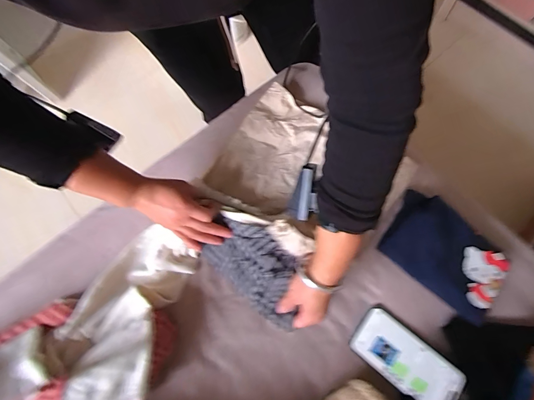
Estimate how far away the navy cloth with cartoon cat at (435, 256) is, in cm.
48.5
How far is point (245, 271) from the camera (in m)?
0.44
